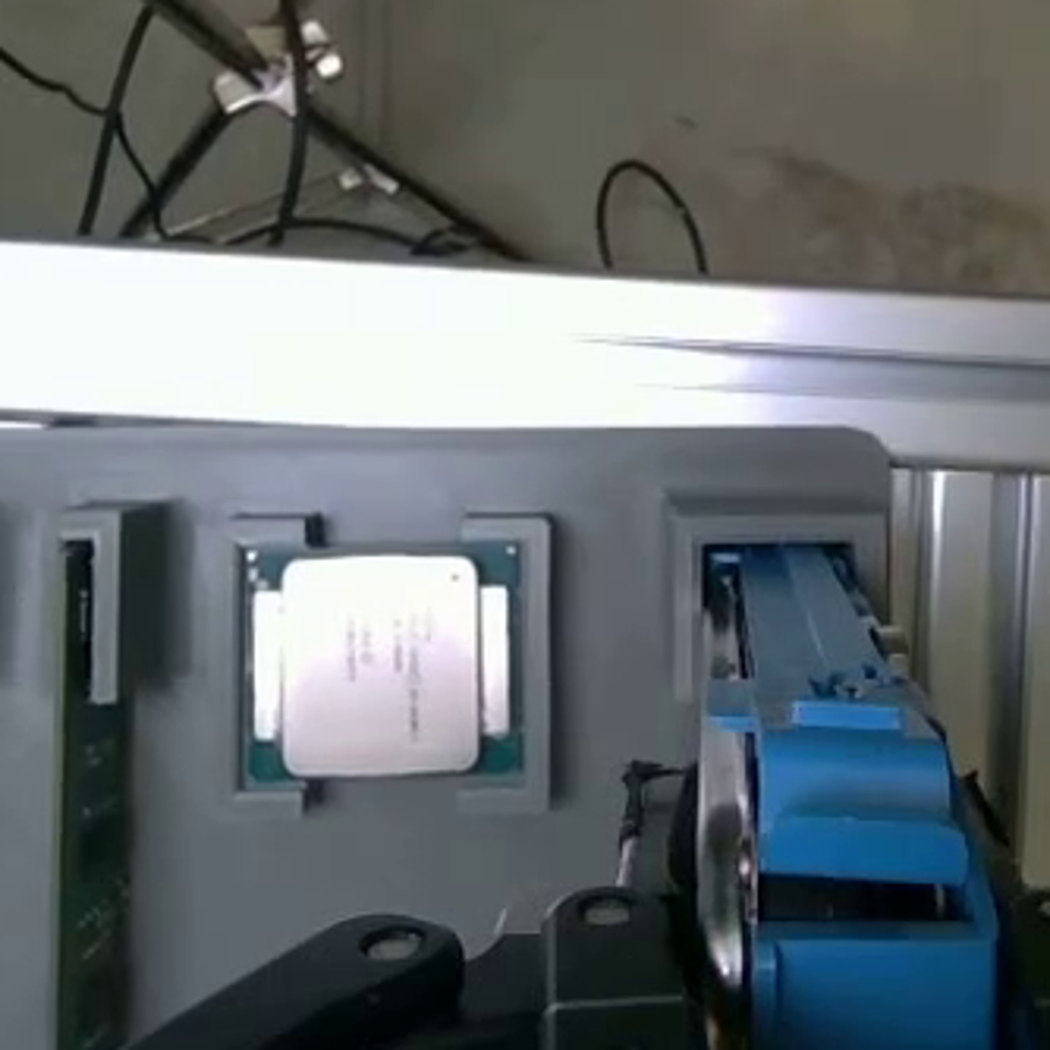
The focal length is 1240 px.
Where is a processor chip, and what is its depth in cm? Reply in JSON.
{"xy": [381, 661], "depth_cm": 23.6}
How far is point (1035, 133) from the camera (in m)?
1.133
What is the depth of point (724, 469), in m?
0.259
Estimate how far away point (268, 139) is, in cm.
104.7
